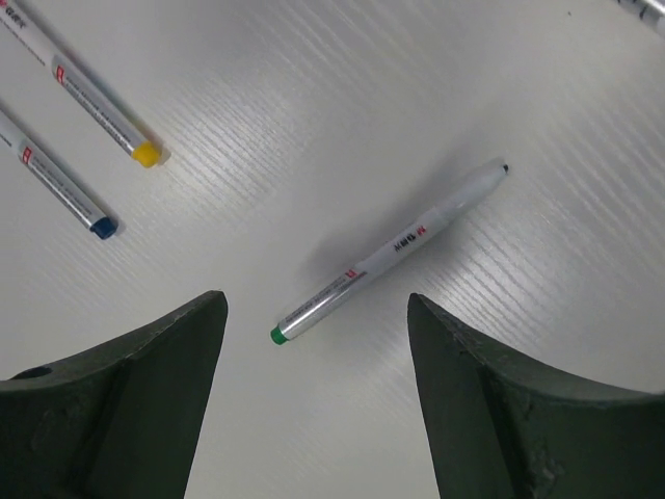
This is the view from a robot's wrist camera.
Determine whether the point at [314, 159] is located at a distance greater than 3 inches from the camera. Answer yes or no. Yes
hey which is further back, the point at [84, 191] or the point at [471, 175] The point at [84, 191]
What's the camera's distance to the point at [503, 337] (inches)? About 7.2 inches
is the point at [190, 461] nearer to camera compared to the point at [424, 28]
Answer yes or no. Yes
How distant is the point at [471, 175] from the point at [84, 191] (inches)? About 7.2 inches
